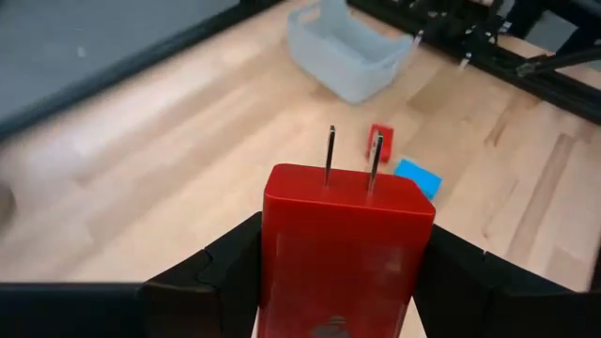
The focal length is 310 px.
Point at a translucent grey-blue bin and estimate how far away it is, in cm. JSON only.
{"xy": [343, 41], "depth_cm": 61.8}
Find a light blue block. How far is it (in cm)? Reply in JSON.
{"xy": [430, 187], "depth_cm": 42.2}
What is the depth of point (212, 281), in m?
0.06
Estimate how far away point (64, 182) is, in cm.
40.1
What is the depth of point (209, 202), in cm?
40.3
